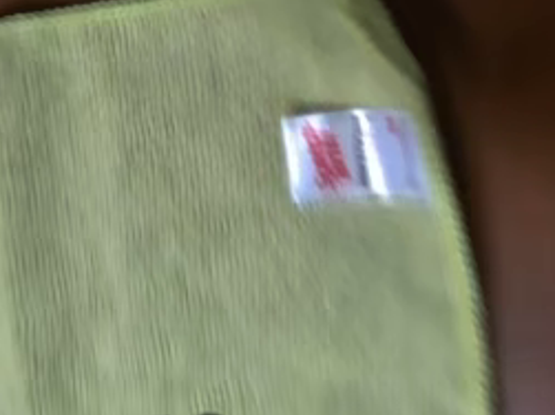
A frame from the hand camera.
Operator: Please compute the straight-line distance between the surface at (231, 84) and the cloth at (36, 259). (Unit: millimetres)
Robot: Straight line: 81 mm.
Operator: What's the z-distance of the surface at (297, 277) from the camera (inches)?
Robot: I'd estimate 7.5 in.
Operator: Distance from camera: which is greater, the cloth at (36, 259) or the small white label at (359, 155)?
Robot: That's the cloth.
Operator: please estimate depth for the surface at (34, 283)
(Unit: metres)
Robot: Looks like 0.214 m.
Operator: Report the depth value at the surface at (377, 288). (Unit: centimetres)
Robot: Estimated at 18.7 cm.
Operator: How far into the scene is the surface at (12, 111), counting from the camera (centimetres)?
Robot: The depth is 21.0 cm.
